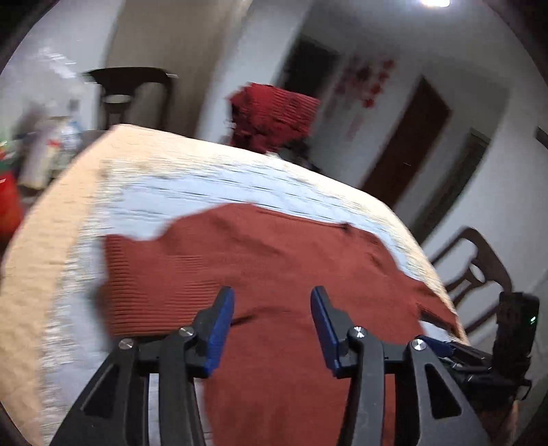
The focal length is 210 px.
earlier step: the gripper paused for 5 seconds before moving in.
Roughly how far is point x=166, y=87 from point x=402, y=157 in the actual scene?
~279 centimeters
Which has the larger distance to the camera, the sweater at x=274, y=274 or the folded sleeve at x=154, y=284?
The sweater
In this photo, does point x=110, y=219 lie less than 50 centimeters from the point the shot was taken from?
Yes
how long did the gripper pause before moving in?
it paused for 5 seconds.
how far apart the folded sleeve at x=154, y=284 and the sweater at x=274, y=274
~13 centimeters
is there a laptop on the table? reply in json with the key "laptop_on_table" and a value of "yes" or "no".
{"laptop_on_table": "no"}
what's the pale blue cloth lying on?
the pale blue cloth is lying on the table.
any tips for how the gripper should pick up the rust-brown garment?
pinch a bit of the fabric gently and lift slowly so it doesn't stretch or bunch up.
